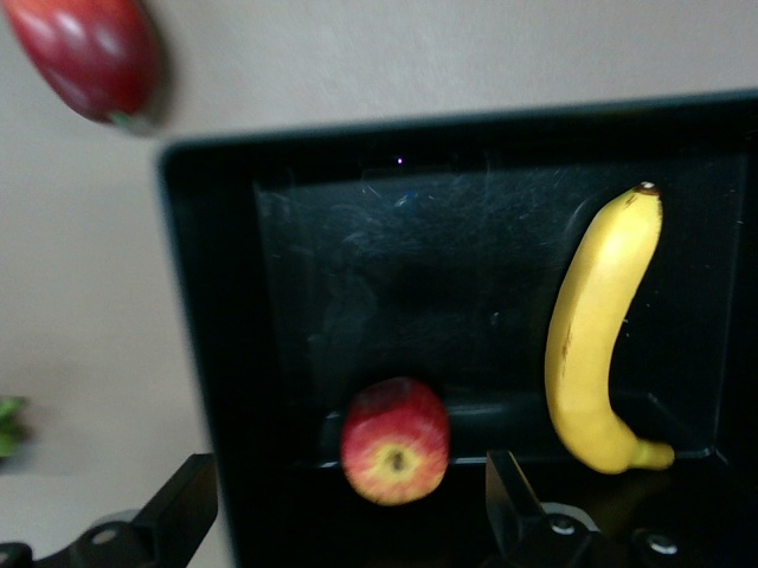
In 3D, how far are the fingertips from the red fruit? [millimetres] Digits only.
237
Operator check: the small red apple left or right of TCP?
right
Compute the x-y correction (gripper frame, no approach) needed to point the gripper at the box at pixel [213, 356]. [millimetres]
left by 76 and up by 22
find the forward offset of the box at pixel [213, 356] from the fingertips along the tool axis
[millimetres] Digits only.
71
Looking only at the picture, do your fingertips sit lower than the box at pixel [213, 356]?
yes
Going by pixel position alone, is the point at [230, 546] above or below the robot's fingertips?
below
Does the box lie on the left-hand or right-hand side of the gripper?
left
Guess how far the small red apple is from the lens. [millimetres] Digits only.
262
